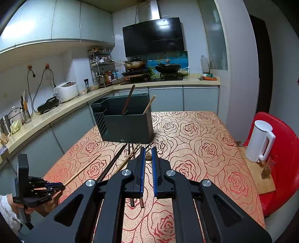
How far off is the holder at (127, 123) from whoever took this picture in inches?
About 14.9 inches.
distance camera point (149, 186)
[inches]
Depth: 9.6 inches.
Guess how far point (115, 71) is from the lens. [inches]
The depth is 64.4 inches.
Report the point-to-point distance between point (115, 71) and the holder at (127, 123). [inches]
Straight line: 61.4 inches.
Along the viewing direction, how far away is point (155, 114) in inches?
Point (155, 114) sits about 24.5 inches away.
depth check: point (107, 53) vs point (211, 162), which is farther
It would be point (107, 53).
